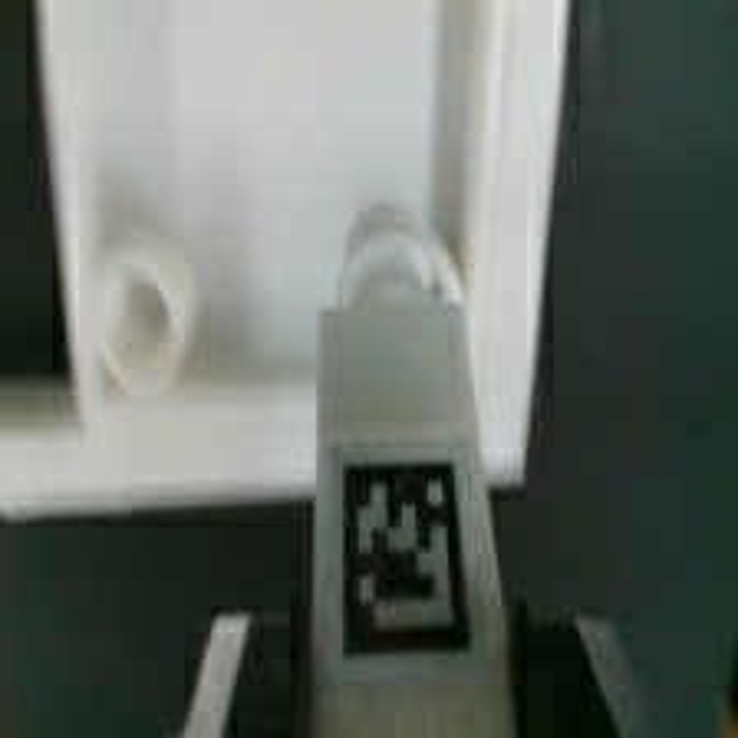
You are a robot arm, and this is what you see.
<question>Distance of the spot at (706,420) from the lens?</question>
<answer>26.5 centimeters.</answer>
<question>Between the spot at (453,222) and the spot at (541,159), what's the distance?</question>
<answer>4.2 centimeters.</answer>
<question>How far from the camera would you say the spot at (225,420) is?</question>
<answer>21.4 centimeters.</answer>
<question>Is the spot at (541,159) or the spot at (703,686) the nearer one?</question>
<answer>The spot at (541,159).</answer>
<question>Which of the spot at (453,222) and the spot at (634,535) is the camera farther from?</question>
<answer>The spot at (634,535).</answer>
<question>Straight-line distance, the spot at (703,686) to the spot at (706,420)?</question>
<answer>10.1 centimeters.</answer>
<question>Has the spot at (538,179) got more than 16 centimeters of space between it and the camera?</question>
<answer>Yes.</answer>
<question>What is the distance between the spot at (634,535) and the spot at (225,420), measured point to point?</question>
<answer>21.2 centimeters.</answer>
